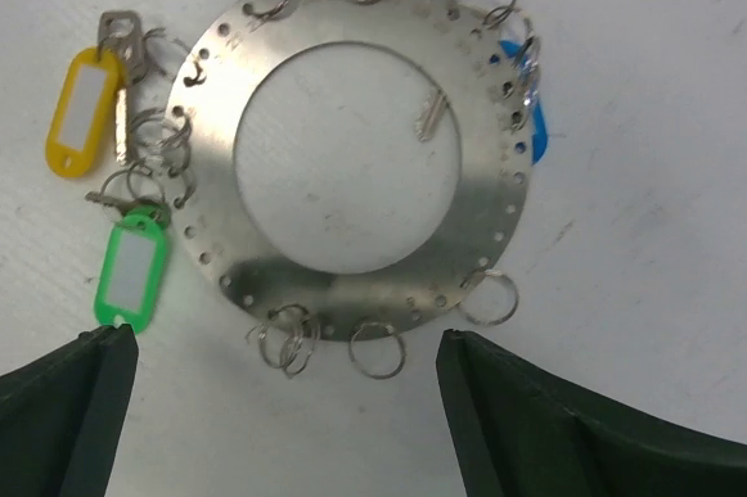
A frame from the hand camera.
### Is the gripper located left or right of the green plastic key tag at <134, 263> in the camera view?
Right

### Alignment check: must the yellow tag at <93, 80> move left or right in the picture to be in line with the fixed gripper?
Right

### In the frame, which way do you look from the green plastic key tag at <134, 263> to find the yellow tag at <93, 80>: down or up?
Up

